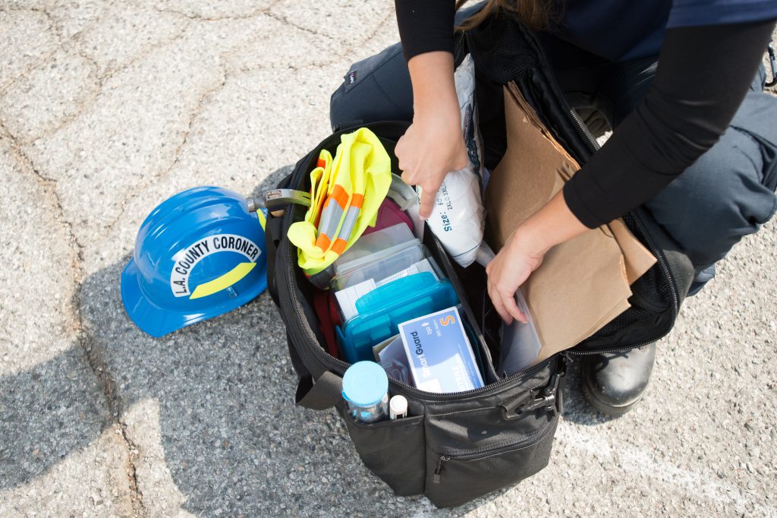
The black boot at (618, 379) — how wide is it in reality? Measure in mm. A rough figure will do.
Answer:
116
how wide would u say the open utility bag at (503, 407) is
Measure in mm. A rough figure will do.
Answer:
468
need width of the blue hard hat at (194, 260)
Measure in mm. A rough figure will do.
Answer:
227
